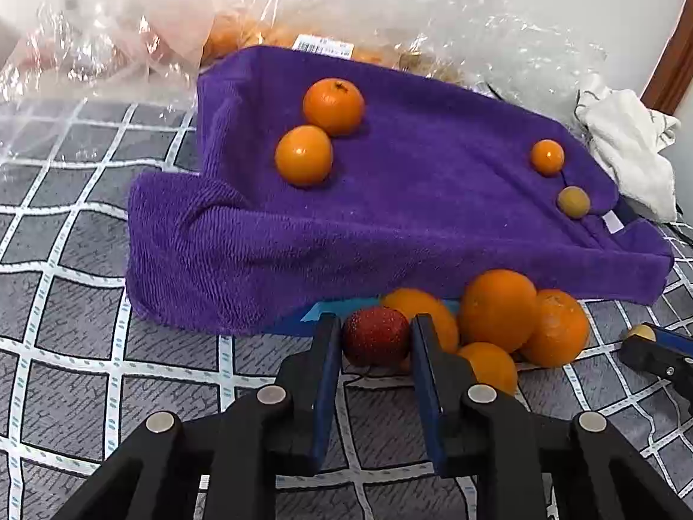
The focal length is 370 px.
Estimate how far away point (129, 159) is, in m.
0.174
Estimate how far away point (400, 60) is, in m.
0.369
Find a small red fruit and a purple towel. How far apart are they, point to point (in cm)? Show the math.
Small red fruit: pixel (375, 338), depth ≈ 10.9 cm
Purple towel: pixel (432, 197), depth ≈ 23.5 cm
Gap across the image ≈ 6.5 cm
Depth gap = 23.5 - 10.9 = 12.6 cm
Distance = √(gap across the image² + depth gap²) = √(6.5² + 12.6²) = 14.2 cm
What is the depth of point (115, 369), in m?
0.102
